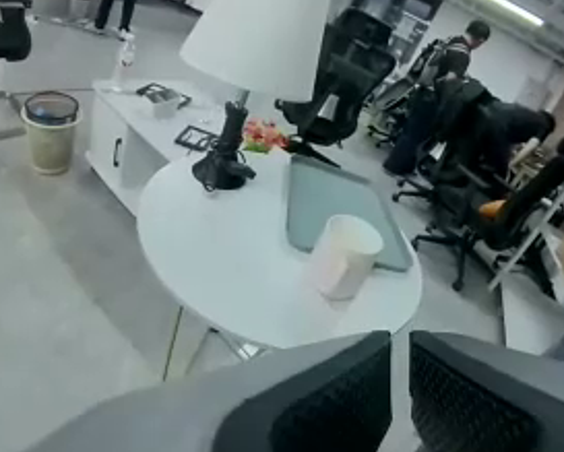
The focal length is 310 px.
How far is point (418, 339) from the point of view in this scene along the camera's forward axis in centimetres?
9.8

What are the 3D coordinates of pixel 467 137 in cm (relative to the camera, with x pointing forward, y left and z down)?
(181.3, -124.1, -60.2)

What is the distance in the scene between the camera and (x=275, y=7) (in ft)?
1.166

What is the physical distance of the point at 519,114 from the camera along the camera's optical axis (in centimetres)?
192.3

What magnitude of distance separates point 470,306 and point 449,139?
116.9 cm

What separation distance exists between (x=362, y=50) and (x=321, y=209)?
133.2cm

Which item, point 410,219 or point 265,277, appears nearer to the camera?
point 265,277

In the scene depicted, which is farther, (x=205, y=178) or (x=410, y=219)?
(x=410, y=219)

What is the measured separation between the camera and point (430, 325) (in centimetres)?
138.0

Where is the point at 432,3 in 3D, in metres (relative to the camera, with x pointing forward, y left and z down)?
(3.888, -2.219, -3.659)

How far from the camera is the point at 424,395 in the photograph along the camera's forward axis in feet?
0.313

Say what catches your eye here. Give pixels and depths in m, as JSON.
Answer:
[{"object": "mug", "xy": [346, 256], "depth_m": 0.383}]

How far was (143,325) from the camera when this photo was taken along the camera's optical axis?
100.2 centimetres

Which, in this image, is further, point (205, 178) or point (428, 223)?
point (428, 223)

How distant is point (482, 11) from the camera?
3467mm

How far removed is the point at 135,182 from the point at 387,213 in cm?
108.2

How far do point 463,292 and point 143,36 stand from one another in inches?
165.14

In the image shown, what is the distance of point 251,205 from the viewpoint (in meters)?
0.553
